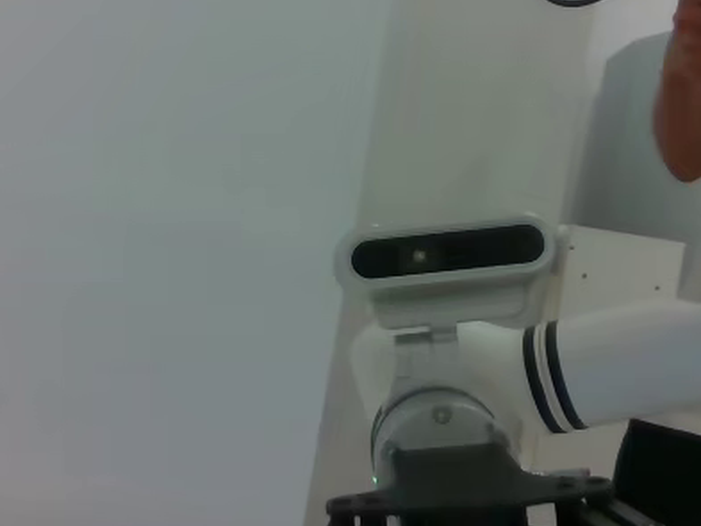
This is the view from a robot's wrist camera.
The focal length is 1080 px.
Please tell me the depth of the point at (24, 485) as seen from the camera. Measure in cm. Return JSON. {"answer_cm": 88.6}
What depth does the camera see the point at (311, 139) at in cm? Return JSON. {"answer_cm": 90.7}
The point at (138, 82) is less than 210 centimeters from camera, true? Return JSON. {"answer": true}
The point at (500, 202): how much farther than the point at (132, 138) in cm? Return JSON. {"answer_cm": 102.5}
what depth is the point at (277, 134) at
Measure in cm. Return JSON. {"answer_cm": 90.3}
Checking: how far is the point at (132, 434) from my camera right now in cm? Return JSON. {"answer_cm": 90.0}
